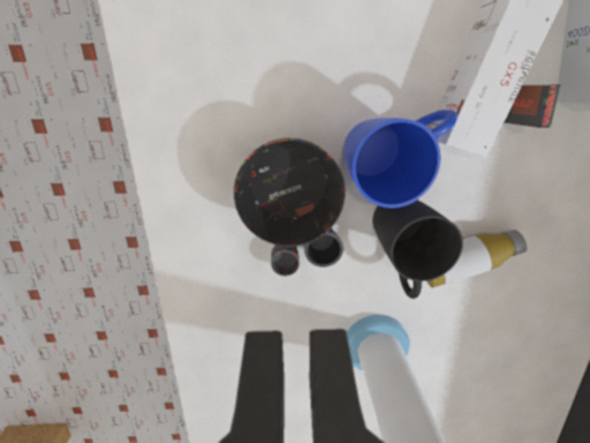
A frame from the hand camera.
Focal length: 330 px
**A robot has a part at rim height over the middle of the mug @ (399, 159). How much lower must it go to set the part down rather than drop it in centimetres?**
8.5 centimeters

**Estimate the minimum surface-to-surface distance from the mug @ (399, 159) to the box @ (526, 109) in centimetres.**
7.6 centimeters

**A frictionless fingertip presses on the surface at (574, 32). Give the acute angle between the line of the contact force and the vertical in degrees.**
90 deg

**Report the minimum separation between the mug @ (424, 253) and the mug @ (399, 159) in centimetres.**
1.8 centimeters

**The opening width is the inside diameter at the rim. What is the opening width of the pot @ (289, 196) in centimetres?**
10.8 centimeters

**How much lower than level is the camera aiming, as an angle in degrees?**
68 deg

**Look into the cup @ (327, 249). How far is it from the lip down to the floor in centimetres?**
3.2 centimeters

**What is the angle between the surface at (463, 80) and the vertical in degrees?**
0 deg

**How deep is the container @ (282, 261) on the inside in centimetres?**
1.9 centimeters

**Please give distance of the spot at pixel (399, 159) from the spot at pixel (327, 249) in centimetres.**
13.6 centimeters

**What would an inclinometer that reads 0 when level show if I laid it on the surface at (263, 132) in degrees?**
0 deg

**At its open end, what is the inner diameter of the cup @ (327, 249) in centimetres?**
3.9 centimeters

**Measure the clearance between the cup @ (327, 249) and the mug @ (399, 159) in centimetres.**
6.3 centimeters

